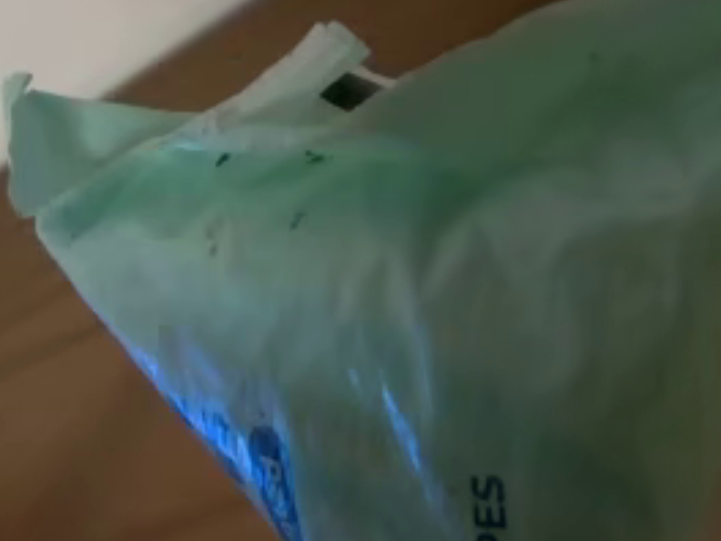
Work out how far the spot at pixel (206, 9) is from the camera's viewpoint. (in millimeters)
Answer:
Maybe 250 millimeters.
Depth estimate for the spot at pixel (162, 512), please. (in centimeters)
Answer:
23.8 centimeters from the camera.
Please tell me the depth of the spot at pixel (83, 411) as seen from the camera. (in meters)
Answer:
Approximately 0.252 meters.
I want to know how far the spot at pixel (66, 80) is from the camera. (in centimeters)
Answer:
I'd say 25.7 centimeters.
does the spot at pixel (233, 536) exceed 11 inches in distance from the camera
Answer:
No.
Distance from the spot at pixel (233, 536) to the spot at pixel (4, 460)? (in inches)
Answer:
It's about 2.9 inches.
